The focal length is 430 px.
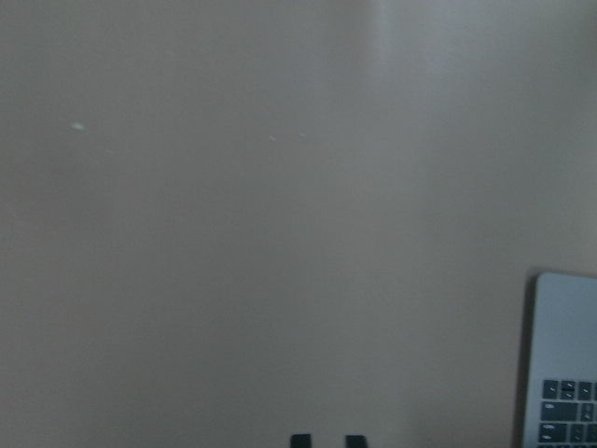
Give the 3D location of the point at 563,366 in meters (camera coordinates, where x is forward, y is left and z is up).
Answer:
(0.387, -0.237, -0.125)

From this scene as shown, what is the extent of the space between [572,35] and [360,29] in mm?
227

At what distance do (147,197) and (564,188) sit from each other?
0.371 metres

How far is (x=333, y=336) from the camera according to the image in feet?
1.102

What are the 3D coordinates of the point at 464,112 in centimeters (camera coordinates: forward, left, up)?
(38.1, -14.5, 10.0)

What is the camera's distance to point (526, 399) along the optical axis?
377 millimetres

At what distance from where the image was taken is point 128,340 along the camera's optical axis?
294 millimetres

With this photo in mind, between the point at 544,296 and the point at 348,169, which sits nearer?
the point at 348,169

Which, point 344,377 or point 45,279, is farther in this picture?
point 344,377

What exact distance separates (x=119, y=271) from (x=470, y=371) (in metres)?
0.292

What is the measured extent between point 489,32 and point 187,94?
27.9cm

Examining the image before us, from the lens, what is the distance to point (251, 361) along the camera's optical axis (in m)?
0.317

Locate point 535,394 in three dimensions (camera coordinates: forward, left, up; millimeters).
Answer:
(377, -207, -146)

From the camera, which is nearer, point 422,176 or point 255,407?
point 255,407

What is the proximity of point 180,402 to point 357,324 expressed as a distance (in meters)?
0.142

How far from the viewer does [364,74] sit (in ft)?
1.167

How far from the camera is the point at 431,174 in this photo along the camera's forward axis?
0.368 meters

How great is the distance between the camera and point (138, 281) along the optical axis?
0.298 metres

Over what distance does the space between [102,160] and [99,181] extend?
0.049ft

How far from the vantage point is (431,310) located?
1.183 feet

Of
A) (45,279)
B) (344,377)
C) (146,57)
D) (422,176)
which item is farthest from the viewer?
(422,176)

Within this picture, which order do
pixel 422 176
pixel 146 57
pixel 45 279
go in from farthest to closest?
1. pixel 422 176
2. pixel 146 57
3. pixel 45 279

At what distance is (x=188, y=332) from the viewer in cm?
30.6
